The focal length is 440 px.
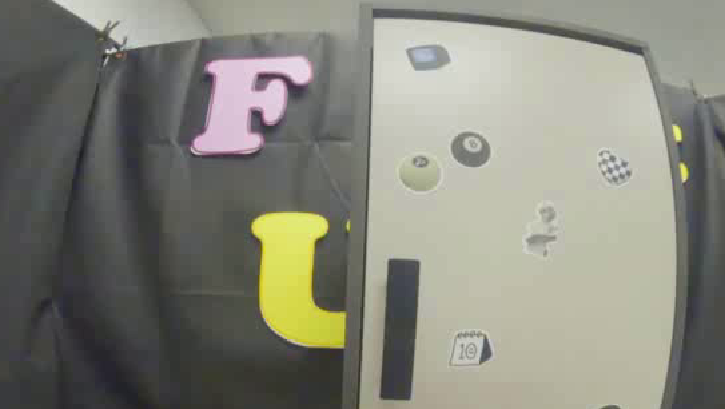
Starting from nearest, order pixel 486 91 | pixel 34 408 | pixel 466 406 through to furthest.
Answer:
pixel 466 406 → pixel 486 91 → pixel 34 408

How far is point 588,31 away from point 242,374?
3.111 feet

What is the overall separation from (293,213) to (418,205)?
59.5cm

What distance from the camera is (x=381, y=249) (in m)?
0.409

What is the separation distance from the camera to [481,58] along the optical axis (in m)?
0.459

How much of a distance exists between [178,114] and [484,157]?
91.4 cm

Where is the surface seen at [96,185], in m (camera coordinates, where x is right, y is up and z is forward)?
(-0.690, 0.094, 0.970)

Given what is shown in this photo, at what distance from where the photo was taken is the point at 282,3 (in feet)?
8.039

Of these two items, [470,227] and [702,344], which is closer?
[470,227]

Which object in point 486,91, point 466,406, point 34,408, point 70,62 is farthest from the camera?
point 70,62

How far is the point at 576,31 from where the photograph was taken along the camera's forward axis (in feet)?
1.486

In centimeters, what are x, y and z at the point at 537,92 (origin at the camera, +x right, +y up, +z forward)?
(19.4, 15.2, 44.2)

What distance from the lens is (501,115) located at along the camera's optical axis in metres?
0.437

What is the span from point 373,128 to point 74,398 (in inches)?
39.42

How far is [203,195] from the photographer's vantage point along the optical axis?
0.986 meters

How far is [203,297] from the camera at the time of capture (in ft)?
2.916

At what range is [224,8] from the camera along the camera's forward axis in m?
2.507

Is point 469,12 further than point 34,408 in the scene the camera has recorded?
No

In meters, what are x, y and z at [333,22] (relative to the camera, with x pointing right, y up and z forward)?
(-0.175, 1.375, 2.564)

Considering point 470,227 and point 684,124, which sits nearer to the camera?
point 470,227

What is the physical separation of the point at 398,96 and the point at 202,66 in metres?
0.904

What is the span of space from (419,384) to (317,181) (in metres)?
0.705

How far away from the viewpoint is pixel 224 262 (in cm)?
92.2
